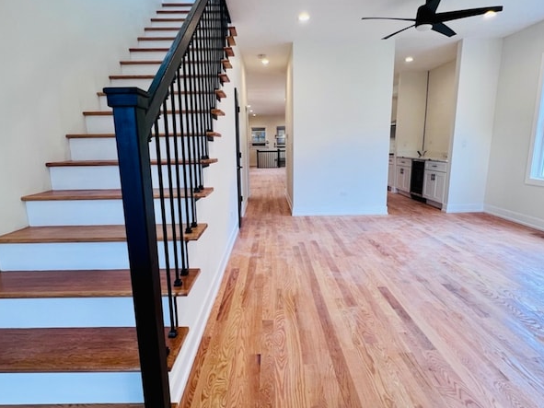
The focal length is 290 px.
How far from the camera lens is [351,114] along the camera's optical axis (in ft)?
15.4

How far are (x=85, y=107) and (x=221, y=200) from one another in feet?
4.30

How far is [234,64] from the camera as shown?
3938 mm

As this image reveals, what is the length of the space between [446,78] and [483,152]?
69.2 inches

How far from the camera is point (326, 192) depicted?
492 centimetres

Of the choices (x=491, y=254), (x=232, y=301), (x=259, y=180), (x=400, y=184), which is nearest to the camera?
(x=232, y=301)

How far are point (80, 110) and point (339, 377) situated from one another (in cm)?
252

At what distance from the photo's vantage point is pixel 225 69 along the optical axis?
9.28 feet

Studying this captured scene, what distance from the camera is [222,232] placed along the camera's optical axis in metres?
2.77

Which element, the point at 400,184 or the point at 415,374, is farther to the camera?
the point at 400,184

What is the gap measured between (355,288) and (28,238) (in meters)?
2.16

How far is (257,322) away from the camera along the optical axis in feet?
6.29

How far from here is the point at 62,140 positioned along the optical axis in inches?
78.5

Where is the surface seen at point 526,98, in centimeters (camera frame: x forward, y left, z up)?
(417, -362, 151)

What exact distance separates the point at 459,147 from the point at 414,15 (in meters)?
2.29

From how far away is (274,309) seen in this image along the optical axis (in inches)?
81.2

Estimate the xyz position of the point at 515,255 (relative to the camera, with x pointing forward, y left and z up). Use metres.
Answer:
(3.05, -2.52, -0.53)

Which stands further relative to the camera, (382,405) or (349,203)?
(349,203)

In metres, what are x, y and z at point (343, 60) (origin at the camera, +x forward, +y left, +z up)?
(4.55, -1.12, 2.25)

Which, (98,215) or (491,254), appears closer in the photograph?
(98,215)

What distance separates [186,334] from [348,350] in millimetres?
903

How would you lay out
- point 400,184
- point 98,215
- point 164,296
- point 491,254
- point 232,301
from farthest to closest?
1. point 400,184
2. point 491,254
3. point 232,301
4. point 98,215
5. point 164,296

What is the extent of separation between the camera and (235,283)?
2.49m
